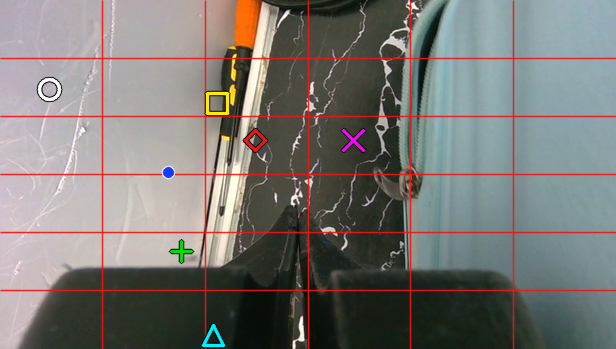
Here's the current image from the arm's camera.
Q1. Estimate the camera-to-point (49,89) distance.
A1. 19.0 cm.

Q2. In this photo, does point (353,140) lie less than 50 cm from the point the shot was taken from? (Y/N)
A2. Y.

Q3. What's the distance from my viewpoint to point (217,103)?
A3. 36.0 cm.

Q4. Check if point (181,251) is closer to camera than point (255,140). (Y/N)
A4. N.

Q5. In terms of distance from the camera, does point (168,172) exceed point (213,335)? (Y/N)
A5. Y.

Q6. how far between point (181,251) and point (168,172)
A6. 11.7 cm.

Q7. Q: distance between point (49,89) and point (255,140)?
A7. 16.5 cm.

